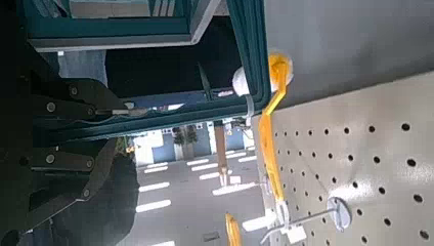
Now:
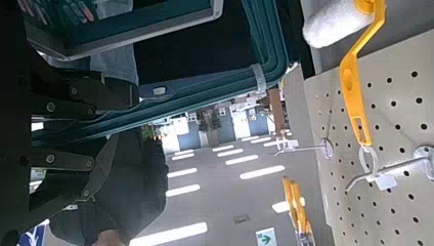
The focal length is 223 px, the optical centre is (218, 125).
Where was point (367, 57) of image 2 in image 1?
[296, 108]
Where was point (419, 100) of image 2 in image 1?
[330, 156]
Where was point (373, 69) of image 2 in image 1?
[299, 119]
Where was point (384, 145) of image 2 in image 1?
[308, 191]
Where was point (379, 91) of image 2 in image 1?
[304, 141]
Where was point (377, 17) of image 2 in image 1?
[280, 88]
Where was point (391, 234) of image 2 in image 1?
out of view
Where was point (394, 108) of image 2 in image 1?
[314, 158]
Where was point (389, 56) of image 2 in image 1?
[310, 111]
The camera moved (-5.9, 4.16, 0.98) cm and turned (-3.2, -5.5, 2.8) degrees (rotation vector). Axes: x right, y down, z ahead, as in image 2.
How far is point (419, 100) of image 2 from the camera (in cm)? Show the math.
In image 1: (330, 156)
Lens distortion: small
Corrected for the turn = (330, 156) rotated by (3.2, 5.5, -2.8) degrees = (359, 138)
Disparity in x = 359 - 419 = -60 px
Pixels from centre = 359 - 218 = 141 px
Depth = (focal length · move right - pixels from centre · move ahead) / disparity = (223 · (-5.9) - 141 · 0.98) / (-60) = (-1315.7 - 138.18) / (-60) = -1453.88 / (-60) = 24.2 cm
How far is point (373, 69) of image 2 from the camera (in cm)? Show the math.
In image 1: (299, 119)
Lens distortion: small
Corrected for the turn = (299, 119) rotated by (3.2, 5.5, -2.8) degrees = (324, 101)
Disparity in x = 324 - 373 = -49 px
Pixels from centre = 324 - 218 = 106 px
Depth = (focal length · move right - pixels from centre · move ahead) / disparity = (223 · (-5.9) - 106 · 0.98) / (-49) = (-1315.7 - 103.88) / (-49) = -1419.58 / (-49) = 29.0 cm
